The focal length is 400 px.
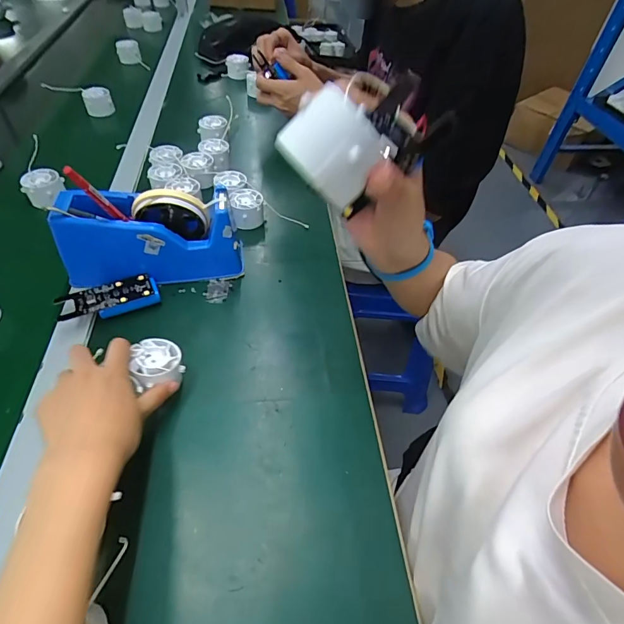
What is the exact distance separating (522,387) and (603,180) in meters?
2.636

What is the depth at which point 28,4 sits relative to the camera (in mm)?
1353

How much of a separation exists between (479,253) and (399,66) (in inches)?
81.36

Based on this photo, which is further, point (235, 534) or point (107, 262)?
point (107, 262)

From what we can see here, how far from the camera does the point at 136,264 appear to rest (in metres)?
0.467

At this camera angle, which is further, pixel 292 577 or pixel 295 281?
pixel 295 281

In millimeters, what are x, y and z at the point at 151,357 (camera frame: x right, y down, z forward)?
(-156, 44, 384)

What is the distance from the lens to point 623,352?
19.6 centimetres

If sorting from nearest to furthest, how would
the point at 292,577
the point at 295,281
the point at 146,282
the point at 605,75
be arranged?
the point at 292,577 < the point at 146,282 < the point at 295,281 < the point at 605,75

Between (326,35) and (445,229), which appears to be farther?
(326,35)

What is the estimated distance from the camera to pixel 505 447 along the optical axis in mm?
228

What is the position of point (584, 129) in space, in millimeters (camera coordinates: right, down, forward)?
(1441, -967, 2094)

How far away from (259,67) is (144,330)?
49.7 cm

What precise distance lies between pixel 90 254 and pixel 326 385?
304mm

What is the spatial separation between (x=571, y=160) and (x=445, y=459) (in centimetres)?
263.6

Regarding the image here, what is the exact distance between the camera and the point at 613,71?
73.02 inches

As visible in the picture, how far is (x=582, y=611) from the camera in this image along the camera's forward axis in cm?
16.0

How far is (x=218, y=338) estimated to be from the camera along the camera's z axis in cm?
44.9

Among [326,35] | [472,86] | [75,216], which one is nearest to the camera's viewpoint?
[75,216]

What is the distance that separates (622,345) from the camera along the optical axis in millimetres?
198

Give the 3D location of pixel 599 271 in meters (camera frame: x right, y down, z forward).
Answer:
(0.164, -0.023, 0.225)

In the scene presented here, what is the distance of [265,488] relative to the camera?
344 millimetres

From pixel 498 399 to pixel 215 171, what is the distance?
0.538 metres
